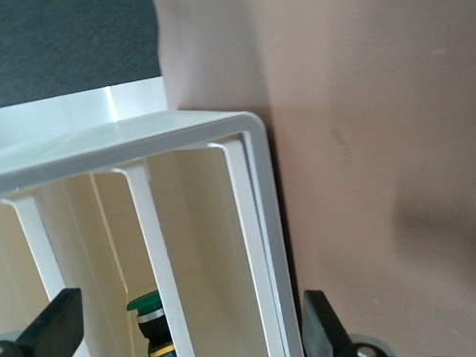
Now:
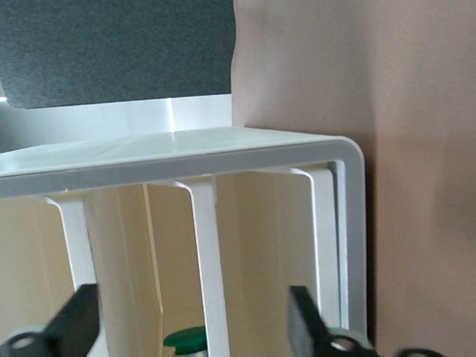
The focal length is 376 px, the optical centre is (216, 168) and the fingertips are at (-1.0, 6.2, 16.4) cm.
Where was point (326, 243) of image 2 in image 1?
[246, 203]
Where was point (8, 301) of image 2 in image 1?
out of view
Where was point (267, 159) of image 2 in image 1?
[187, 138]
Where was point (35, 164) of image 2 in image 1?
out of view
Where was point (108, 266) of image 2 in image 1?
[66, 249]
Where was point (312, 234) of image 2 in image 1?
[234, 197]
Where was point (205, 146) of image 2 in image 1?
[135, 134]
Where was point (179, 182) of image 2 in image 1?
[115, 168]
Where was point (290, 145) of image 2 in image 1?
[203, 124]
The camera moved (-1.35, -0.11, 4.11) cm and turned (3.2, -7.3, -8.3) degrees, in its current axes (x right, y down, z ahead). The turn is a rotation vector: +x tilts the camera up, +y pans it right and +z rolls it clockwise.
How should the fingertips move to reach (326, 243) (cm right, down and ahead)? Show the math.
In image 1: (246, 203)
Lens distortion: small
Corrected for the turn = (246, 203) rotated by (-3.2, 7.3, 8.3) degrees = (288, 233)
Shift in x = 288 - 326 = -38 px
Pixels from centre = 288 - 216 = 72 px
Depth = (focal length * move right - pixels from centre * move ahead) / shift = (376 * (-1.35) - 72 * 4.11) / (-38) = (-507.6 - 295.92) / (-38) = -803.52 / (-38) = 21.1 cm
Right of the camera = (x - centre x) * depth / focal length = (326 - 216) * 21.1 / 376 = 6.2 cm
Down from the camera = (y - centre y) * depth / focal length = (243 - 168) * 21.1 / 376 = 4.2 cm
From the fingertips = (right, down, depth) - fingertips = (6.2, 4.2, 21.1) - (-1.0, 6.2, 16.4) = (7.2, -2.0, 4.7) cm
Would the fingertips close on that exact spot? no
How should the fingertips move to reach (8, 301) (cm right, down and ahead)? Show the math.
In image 1: out of view, so can't triangulate
Depth ~ 22.9 cm
Right of the camera ~ -12.8 cm
Down from the camera ~ 8.2 cm
From the fingertips = (right, down, depth) - fingertips = (-12.8, 8.2, 22.9) - (-1.0, 6.2, 16.4) = (-11.8, 2.0, 6.5) cm
Would the fingertips close on that exact spot? no
